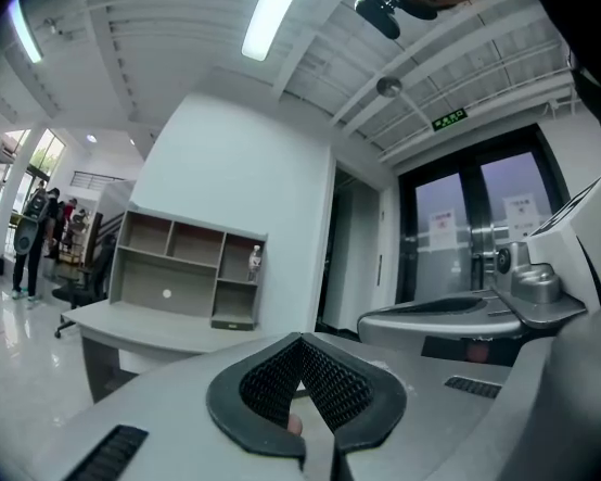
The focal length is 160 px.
Pixel (x=242, y=152) and pixel (x=161, y=223): which one is nearer to the camera? Reply in plain English.
Answer: Between pixel (x=242, y=152) and pixel (x=161, y=223), the lens is nearest to pixel (x=161, y=223).
What's the distance to pixel (x=195, y=343) from the camera position in centimetres? Round it. Reply in plain English.
Answer: The depth of pixel (x=195, y=343) is 55cm.
Which object has the greater depth, pixel (x=294, y=217) or pixel (x=228, y=315)? Reply in plain English.
Answer: Of pixel (x=294, y=217) and pixel (x=228, y=315), the more remote from the camera is pixel (x=294, y=217).
For pixel (x=370, y=215) and pixel (x=356, y=156), whose distance to the camera is larger? Reply in plain English.
Answer: As for pixel (x=370, y=215) and pixel (x=356, y=156), the farther away is pixel (x=370, y=215).
How long would a straight line from pixel (x=356, y=156) to pixel (x=195, y=343) be in centimetres? Round it. Reply in plain English.
Answer: A straight line from pixel (x=356, y=156) to pixel (x=195, y=343) would be 203cm long.
If you measured straight from pixel (x=294, y=217) to pixel (x=161, y=223) with a ruler, what would you get in centimetres? Round it. Reply in plain English.
Answer: A straight line from pixel (x=294, y=217) to pixel (x=161, y=223) would be 90cm long.
